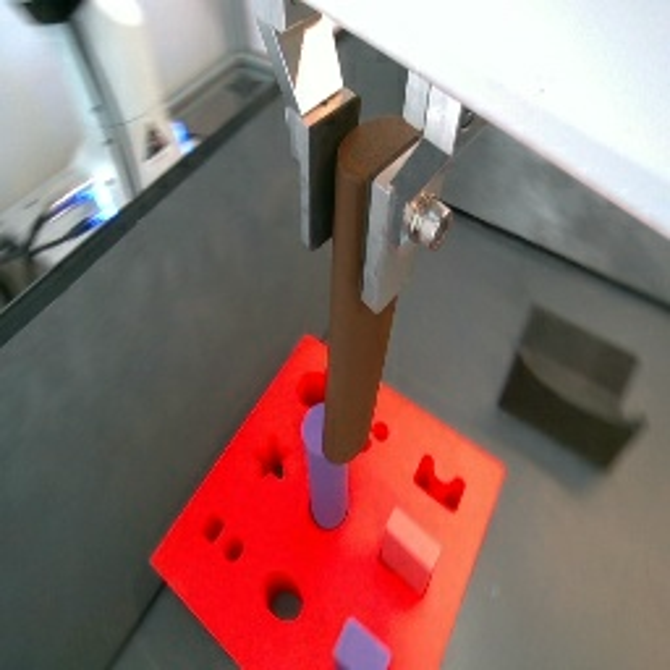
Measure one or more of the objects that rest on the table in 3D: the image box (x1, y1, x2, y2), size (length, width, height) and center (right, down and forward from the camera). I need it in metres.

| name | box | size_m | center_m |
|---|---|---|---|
| black plastic part | [500, 309, 644, 466] | [0.116, 0.109, 0.064] | [0.261, 0.034, 0.454] |

